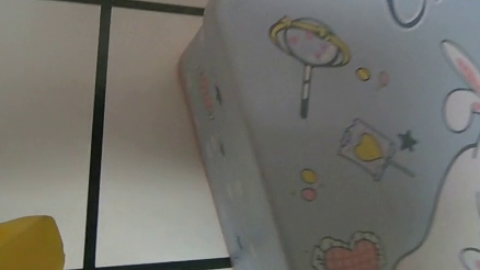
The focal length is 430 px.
Measure the gap from the fingertips to the cartoon-printed tin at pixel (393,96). Measure in cm. A rough figure will do.

5 cm

